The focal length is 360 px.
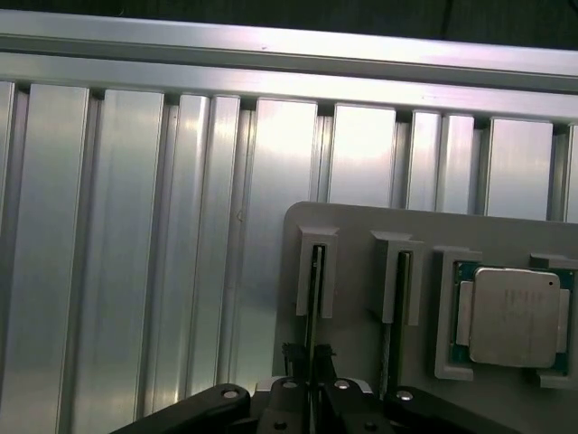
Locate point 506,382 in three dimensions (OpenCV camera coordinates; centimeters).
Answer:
(10.4, 7.7, 16.8)

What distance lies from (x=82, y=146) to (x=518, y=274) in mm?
219

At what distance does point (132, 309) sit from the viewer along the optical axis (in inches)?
7.08

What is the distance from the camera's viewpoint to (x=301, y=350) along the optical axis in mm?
143

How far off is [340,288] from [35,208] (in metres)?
0.160

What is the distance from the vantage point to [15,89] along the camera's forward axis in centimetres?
18.4

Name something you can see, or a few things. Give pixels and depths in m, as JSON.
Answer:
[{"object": "ram", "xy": [316, 280], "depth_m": 0.150}, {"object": "processor", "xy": [513, 316], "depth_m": 0.156}]

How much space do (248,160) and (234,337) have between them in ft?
0.294

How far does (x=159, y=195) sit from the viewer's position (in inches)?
7.15

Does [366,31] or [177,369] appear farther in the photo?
[366,31]

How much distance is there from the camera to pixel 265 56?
0.182 metres

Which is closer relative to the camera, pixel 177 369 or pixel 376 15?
pixel 177 369

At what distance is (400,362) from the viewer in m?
0.152

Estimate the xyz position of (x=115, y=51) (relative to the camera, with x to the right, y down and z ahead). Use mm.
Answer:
(-91, -88, 184)

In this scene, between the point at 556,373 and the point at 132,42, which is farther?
the point at 132,42

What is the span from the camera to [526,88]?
0.181 metres

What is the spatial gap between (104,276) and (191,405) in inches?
4.44

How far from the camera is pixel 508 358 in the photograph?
0.156m
